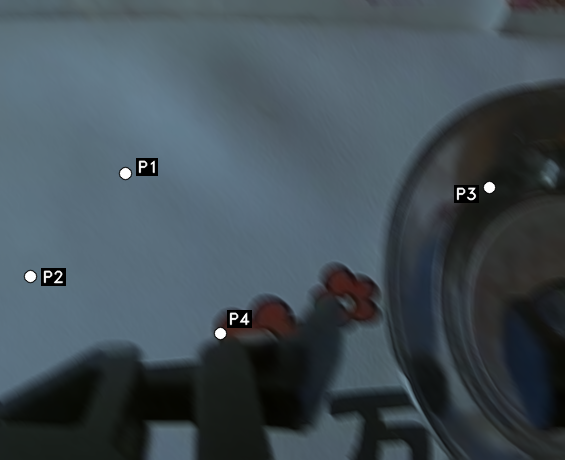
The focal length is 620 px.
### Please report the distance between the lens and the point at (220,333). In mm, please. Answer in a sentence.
From the lens, the point at (220,333) is about 198mm away.

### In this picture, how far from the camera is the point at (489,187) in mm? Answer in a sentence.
The camera depth at the point at (489,187) is 196mm.

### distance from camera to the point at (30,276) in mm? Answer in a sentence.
The point at (30,276) sits 202mm from the camera.

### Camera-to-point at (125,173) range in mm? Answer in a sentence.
Relative to the camera, the point at (125,173) sits at a depth of 219mm.

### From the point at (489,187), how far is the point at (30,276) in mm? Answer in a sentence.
The straight-line distance between the point at (489,187) and the point at (30,276) is 159mm.

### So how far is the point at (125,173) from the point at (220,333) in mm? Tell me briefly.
Straight-line distance, the point at (125,173) to the point at (220,333): 67mm.

